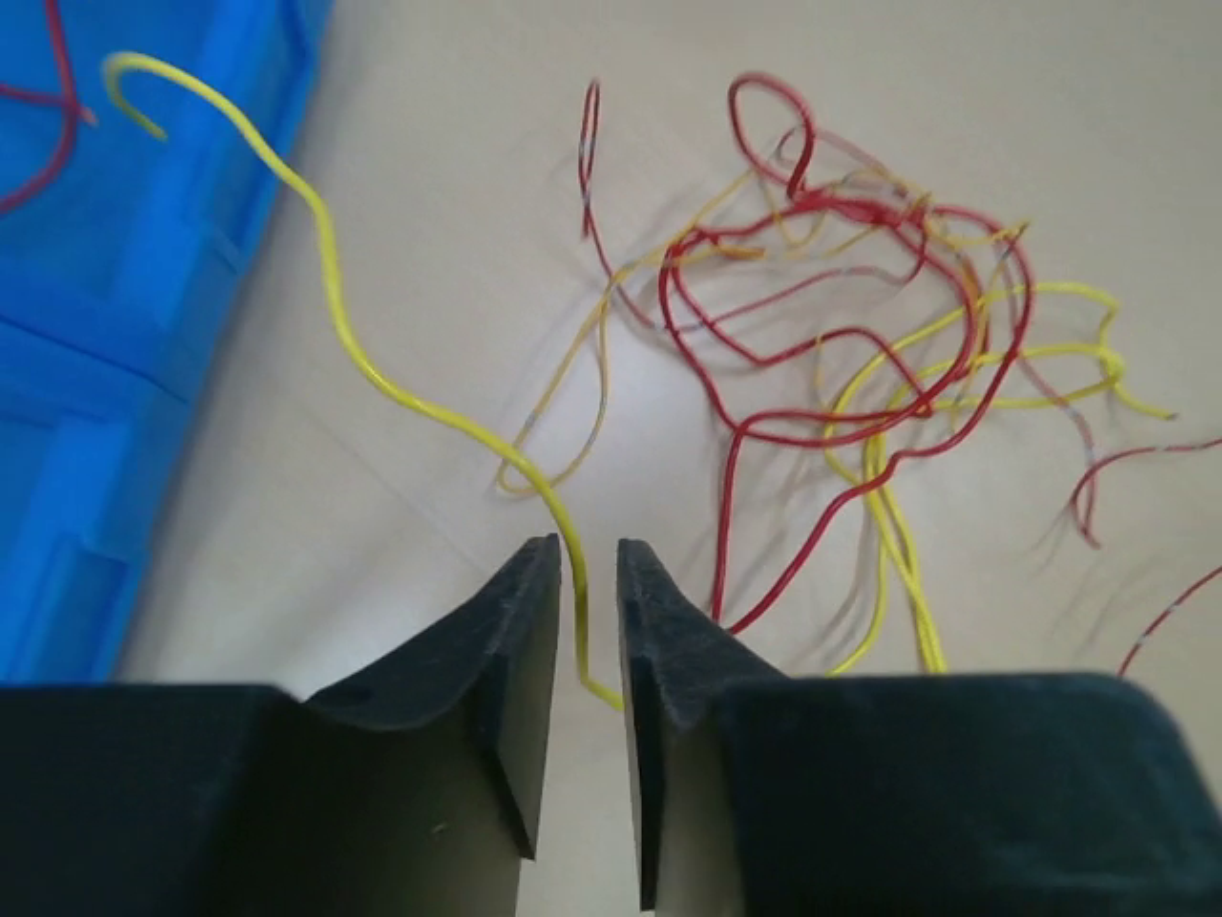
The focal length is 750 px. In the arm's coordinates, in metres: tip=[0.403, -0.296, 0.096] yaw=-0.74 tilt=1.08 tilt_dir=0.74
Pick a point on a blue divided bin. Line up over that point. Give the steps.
Blue divided bin: at (125, 258)
Spot straight below the gripper: (550, 573)
Gap right in the picture ≈ -0.107 m
Gap up in the picture ≈ 0.071 m
Picture right, in the arm's axes = (cos(yaw), sin(yaw)) = (cos(-0.74), sin(-0.74)) = (0.738, -0.674)
Picture up, in the arm's axes = (-sin(yaw), cos(yaw)) = (0.674, 0.738)
Move = gap right · picture right + gap up · picture up = -0.107 · (0.738, -0.674) + 0.071 · (0.674, 0.738) = (-0.031, 0.125) m
Target = tip + move = (0.403, -0.296) + (-0.031, 0.125) = (0.372, -0.171) m
Distance to move = √((-0.031)² + 0.125²) = 0.129 m
Lined up before the move (within 0.02 m)? 0.129 ≥ 0.02, so no
